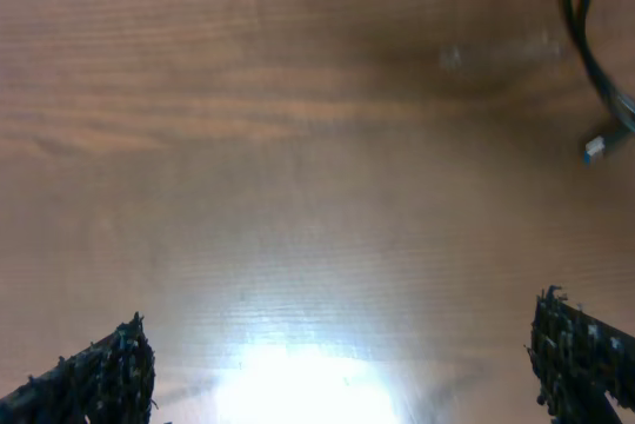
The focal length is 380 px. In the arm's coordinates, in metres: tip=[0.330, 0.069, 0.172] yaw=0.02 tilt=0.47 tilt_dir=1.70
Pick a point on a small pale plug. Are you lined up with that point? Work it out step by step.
Small pale plug: pixel (594, 148)
Going straight down, the gripper lands at: (344, 267)
Error right in the picture ≈ 0.171 m
Error up in the picture ≈ 0.084 m
Picture right, in the arm's axes = (cos(yaw), sin(yaw)) = (cos(0.02), sin(0.02)) = (1.000, 0.020)
Picture up, in the arm's axes = (-sin(yaw), cos(yaw)) = (-0.020, 1.000)
Move = error right × picture right + error up × picture up = 0.171 × (1.000, 0.020) + 0.084 × (-0.020, 1.000) = (0.169, 0.087) m
Target = tip + move = (0.330, 0.069) + (0.169, 0.087) = (0.499, 0.156) m
Length of the move = √(0.169² + 0.087²) = 0.190 m
Lined up (within 0.02 m)? 0.190 ≥ 0.02, so no
